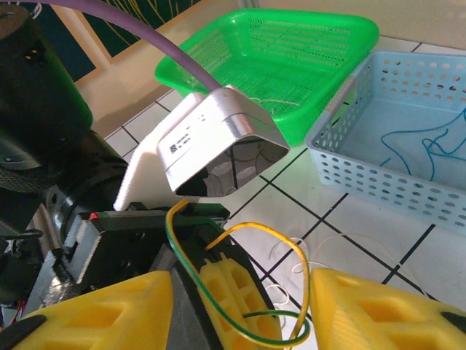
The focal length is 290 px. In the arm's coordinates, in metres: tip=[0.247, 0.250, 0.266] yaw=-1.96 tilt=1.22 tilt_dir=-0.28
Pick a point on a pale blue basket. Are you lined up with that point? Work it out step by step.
Pale blue basket: at (378, 175)
Going straight down, the gripper lands at: (266, 321)
Error right in the image ≈ 0.110 m
Error up in the image ≈ 0.174 m
Image right, in the arm's axes = (cos(yaw), sin(yaw)) = (cos(-1.96), sin(-1.96)) = (-0.379, -0.925)
Image up, in the arm's axes = (-sin(yaw), cos(yaw)) = (0.925, -0.379)
Move = error right · image right + error up · image up = 0.110 · (-0.379, -0.925) + 0.174 · (0.925, -0.379) = (0.119, -0.168) m
Goal = tip + move = (0.247, 0.250) + (0.119, -0.168) = (0.366, 0.082) m
Distance to move = √(0.119² + (-0.168)²) = 0.206 m
Lined up (within 0.02 m)? 0.206 ≥ 0.02, so no
